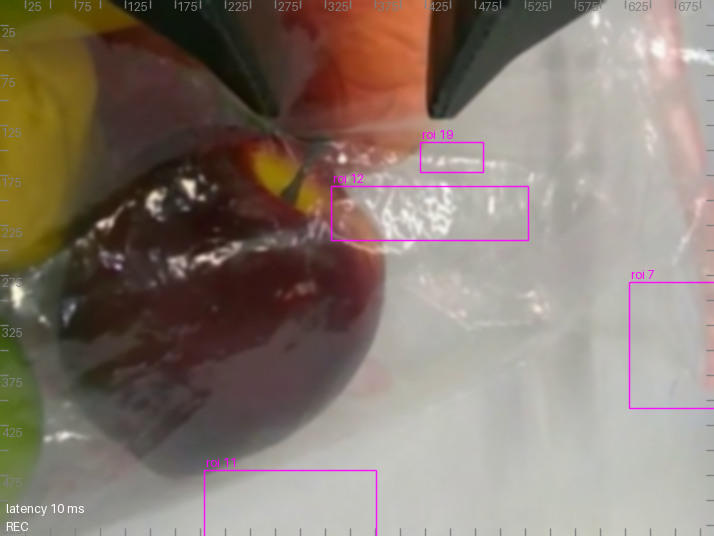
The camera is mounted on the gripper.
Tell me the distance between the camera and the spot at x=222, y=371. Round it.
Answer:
About 0.15 m.
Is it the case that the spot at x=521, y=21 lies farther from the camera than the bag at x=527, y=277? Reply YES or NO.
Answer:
NO
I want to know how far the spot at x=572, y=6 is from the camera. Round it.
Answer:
It's 0.09 m away.
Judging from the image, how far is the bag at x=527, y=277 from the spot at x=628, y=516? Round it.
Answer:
Close to 0.13 m.
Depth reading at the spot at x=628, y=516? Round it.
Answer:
It's roughly 0.34 m from the lens.
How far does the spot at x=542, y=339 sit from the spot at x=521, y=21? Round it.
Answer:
Estimated: 0.23 m.
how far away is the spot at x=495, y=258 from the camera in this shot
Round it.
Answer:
Estimated at 0.29 m.
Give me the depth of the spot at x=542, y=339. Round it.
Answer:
About 0.31 m from the camera.
